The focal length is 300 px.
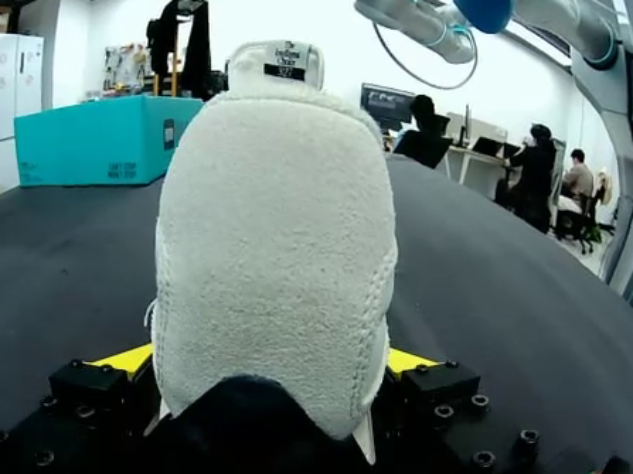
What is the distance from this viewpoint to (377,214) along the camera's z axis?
6.7 cm

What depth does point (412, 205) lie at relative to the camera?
0.44 metres

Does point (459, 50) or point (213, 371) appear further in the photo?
point (459, 50)

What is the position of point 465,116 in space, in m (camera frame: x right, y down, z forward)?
(1.783, -1.359, 2.982)

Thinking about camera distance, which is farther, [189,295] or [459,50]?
[459,50]

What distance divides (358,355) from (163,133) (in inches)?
19.77

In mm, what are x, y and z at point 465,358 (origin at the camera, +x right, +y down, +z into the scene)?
(94, 73, 157)

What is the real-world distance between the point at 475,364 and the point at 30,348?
0.859ft

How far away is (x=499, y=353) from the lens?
161 mm

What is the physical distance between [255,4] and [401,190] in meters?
3.10

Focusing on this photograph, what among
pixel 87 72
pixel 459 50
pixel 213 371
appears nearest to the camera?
pixel 213 371

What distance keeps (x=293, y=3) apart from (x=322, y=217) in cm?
342.7

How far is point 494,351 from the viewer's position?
163 millimetres

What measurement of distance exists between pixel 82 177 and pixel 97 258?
0.28 meters

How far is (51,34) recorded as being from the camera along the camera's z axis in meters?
1.62

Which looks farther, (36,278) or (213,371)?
(36,278)

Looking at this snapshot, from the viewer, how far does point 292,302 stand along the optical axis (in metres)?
0.06

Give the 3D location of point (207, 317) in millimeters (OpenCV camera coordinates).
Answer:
(-24, 18, 61)

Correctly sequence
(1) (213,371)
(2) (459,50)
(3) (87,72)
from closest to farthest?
(1) (213,371) → (2) (459,50) → (3) (87,72)

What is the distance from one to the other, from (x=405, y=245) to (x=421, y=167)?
2.034ft

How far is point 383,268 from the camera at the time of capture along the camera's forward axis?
68mm

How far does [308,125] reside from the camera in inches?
2.46

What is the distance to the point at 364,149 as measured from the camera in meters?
0.07
